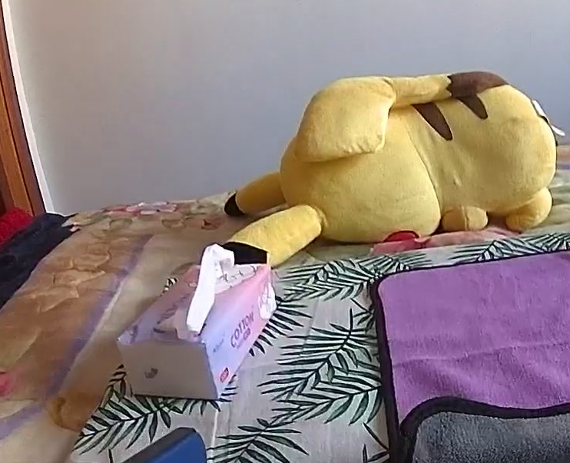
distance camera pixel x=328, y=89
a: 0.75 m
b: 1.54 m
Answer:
a: 0.75 m
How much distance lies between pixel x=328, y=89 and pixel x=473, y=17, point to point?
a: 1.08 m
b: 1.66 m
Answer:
a: 1.08 m
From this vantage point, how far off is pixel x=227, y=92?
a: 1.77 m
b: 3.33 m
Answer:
a: 1.77 m
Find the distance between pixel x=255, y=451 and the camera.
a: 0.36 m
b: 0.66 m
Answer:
a: 0.36 m
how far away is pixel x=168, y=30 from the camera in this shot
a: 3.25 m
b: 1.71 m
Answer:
b: 1.71 m
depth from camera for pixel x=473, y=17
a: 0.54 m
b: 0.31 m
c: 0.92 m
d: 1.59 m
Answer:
d: 1.59 m
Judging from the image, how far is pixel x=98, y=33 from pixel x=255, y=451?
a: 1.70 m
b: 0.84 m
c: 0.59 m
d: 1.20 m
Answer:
a: 1.70 m
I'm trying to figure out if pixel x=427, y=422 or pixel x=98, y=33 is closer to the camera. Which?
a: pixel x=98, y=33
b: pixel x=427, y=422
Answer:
b: pixel x=427, y=422
